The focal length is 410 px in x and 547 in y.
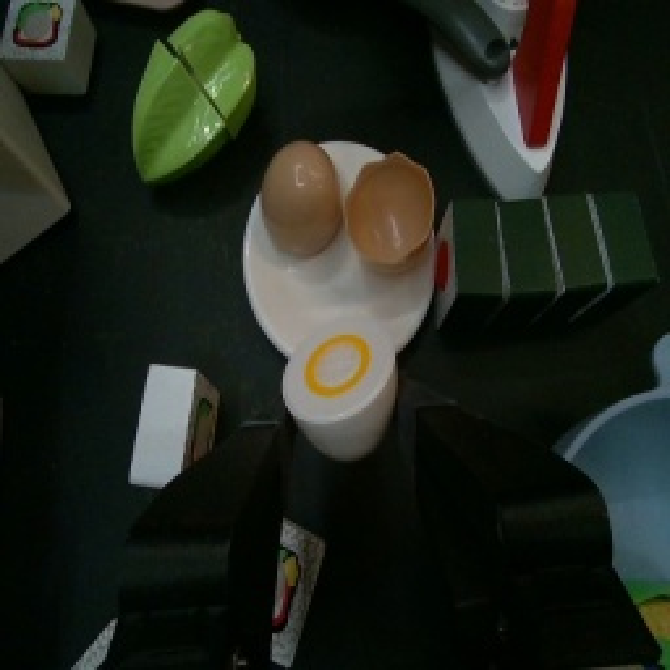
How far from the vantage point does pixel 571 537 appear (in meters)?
0.072

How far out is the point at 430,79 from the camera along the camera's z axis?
0.831 ft

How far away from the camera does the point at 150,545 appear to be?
7.0 cm

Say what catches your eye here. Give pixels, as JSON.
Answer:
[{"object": "white egg plate", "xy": [328, 249]}]

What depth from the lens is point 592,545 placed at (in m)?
0.072

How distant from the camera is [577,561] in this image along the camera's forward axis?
0.236 ft
